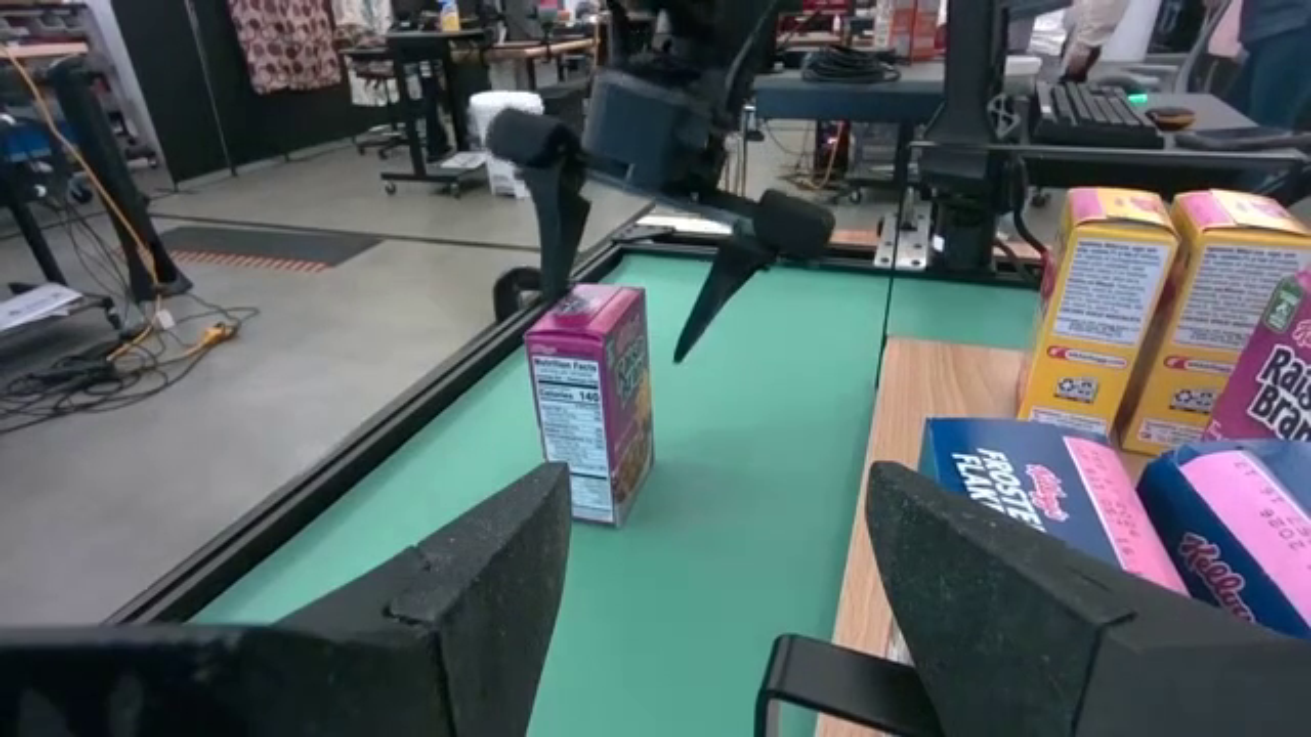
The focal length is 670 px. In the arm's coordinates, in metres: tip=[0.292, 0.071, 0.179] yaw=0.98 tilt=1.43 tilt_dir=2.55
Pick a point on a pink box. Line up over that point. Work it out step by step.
Pink box: pixel (1262, 406)
Spot straight below the gripper: below the image
Error right in the image ≈ 0.223 m
Error up in the image ≈ 0.133 m
Image right, in the arm's axes = (cos(yaw), sin(yaw)) = (cos(0.98), sin(0.98)) = (0.557, 0.830)
Image up, in the arm's axes = (-sin(yaw), cos(yaw)) = (-0.830, 0.557)
Move = error right × image right + error up × image up = 0.223 × (0.557, 0.830) + 0.133 × (-0.830, 0.557) = (0.014, 0.259) m
Goal = tip + move = (0.292, 0.071) + (0.014, 0.259) = (0.306, 0.330) m
Length of the move = √(0.014² + 0.259²) = 0.259 m
Already lined up (within 0.02 m)? 0.259 ≥ 0.02, so no
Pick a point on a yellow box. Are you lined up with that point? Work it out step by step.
Yellow box: pixel (1117, 242)
Spot straight below the gripper: below the image
Error right in the image ≈ 0.197 m
Error up in the image ≈ 0.204 m
Image right, in the arm's axes = (cos(yaw), sin(yaw)) = (cos(0.98), sin(0.98)) = (0.557, 0.830)
Image up, in the arm's axes = (-sin(yaw), cos(yaw)) = (-0.830, 0.557)
Move = error right × image right + error up × image up = 0.197 × (0.557, 0.830) + 0.204 × (-0.830, 0.557) = (-0.060, 0.277) m
Goal = tip + move = (0.292, 0.071) + (-0.060, 0.277) = (0.232, 0.348) m
Length of the move = √((-0.060)² + 0.277²) = 0.283 m
Lined up (within 0.02 m)? 0.283 ≥ 0.02, so no
